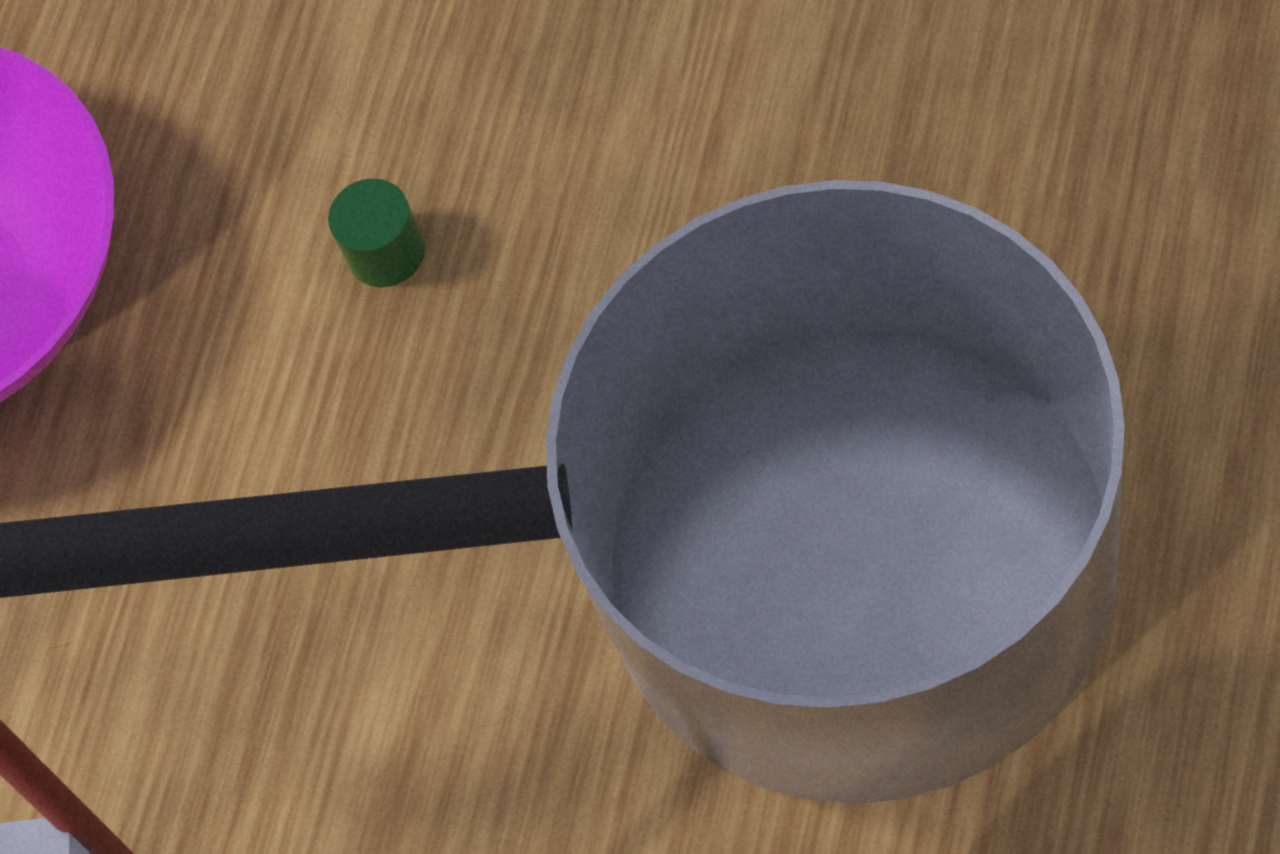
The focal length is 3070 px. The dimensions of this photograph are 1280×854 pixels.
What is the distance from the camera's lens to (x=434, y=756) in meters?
0.978

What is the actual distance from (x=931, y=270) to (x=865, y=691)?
0.134 meters

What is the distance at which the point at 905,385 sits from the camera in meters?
1.004

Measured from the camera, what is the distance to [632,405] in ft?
3.219

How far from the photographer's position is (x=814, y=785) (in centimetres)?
93.7

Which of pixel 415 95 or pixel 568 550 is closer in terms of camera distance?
pixel 568 550

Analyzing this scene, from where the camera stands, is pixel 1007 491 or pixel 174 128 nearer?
pixel 1007 491

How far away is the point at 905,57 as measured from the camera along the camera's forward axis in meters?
1.061

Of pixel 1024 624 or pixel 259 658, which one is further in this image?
pixel 259 658

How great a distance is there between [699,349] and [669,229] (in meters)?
0.068

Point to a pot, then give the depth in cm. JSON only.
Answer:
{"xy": [772, 492], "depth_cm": 99.5}

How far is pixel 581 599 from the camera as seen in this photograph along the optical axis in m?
0.993

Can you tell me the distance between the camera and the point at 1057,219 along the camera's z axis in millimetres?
1026

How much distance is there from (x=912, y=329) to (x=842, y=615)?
0.101 m

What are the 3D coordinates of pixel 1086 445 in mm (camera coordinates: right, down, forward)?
(142, 6, 974)

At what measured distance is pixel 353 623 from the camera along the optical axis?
100.2 centimetres

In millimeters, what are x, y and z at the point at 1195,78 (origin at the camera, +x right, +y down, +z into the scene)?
(188, -118, 1041)

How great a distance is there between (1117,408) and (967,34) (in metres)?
0.217
